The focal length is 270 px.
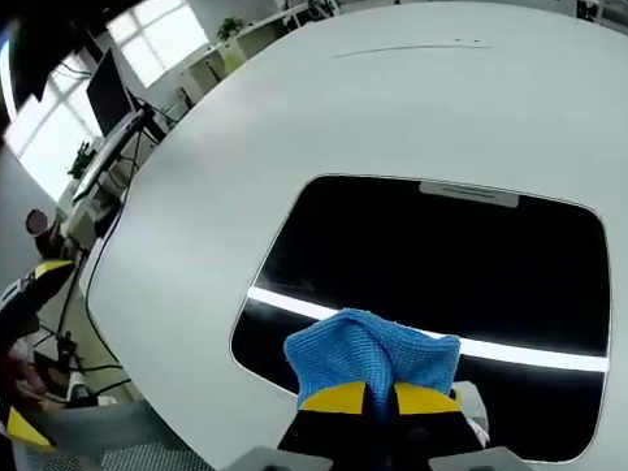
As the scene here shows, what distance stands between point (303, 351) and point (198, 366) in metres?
0.113

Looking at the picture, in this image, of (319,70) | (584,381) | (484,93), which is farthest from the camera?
(319,70)

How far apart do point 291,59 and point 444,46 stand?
1.067 ft

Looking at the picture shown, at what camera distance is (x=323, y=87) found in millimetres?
346

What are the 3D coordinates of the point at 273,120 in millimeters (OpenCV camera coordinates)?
(-58, -152, 339)

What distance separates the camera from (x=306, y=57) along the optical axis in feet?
1.577

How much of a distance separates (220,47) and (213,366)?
422.8 cm

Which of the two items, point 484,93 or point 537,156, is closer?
point 537,156

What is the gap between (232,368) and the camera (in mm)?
165

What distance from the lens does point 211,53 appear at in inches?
138.32

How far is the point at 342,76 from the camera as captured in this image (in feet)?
1.146

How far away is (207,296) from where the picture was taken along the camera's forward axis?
21.1 cm

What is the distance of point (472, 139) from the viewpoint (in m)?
0.190

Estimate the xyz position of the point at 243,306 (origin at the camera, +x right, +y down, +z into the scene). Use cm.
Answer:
(-5.1, 4.8, 18.4)

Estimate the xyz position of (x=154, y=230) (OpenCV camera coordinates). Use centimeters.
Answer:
(-21.5, -1.1, 32.1)

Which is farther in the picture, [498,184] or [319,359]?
[498,184]

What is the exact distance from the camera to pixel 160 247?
0.949 feet

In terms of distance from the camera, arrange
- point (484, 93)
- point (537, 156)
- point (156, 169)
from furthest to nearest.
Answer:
point (156, 169), point (484, 93), point (537, 156)

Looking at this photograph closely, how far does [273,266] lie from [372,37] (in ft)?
1.689

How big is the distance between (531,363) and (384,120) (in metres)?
0.238

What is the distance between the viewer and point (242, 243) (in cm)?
22.5

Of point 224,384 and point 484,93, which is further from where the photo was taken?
point 484,93

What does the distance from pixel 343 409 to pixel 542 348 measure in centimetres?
10.3
